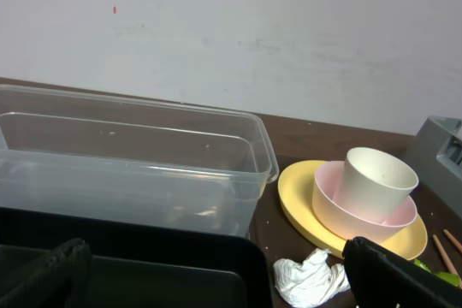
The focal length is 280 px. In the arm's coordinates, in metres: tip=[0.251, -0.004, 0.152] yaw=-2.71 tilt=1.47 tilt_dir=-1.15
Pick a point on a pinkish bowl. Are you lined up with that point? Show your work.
Pinkish bowl: pixel (350, 222)
Where the gripper would land if it went straight down: below the picture
Gap right in the picture ≈ 0.166 m
Gap up in the picture ≈ 0.154 m
Picture right, in the arm's axes = (cos(yaw), sin(yaw)) = (cos(-2.71), sin(-2.71)) = (-0.908, -0.418)
Picture up, in the arm's axes = (-sin(yaw), cos(yaw)) = (0.418, -0.908)
Move = gap right × picture right + gap up × picture up = 0.166 × (-0.908, -0.418) + 0.154 × (0.418, -0.908) = (-0.086, -0.209) m
New position = tip + move = (0.251, -0.004) + (-0.086, -0.209) = (0.165, -0.213) m
Distance to move = √((-0.086)² + (-0.209)²) = 0.226 m
Lined up (within 0.02 m)? 0.226 ≥ 0.02, so no
